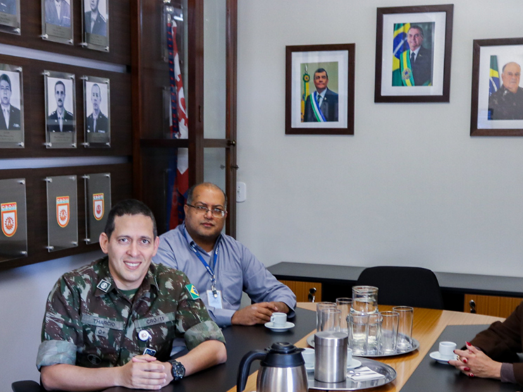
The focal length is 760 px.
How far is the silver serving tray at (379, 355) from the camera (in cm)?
253.9
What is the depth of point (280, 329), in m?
2.89
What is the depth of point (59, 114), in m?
3.52
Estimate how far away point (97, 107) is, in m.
3.78
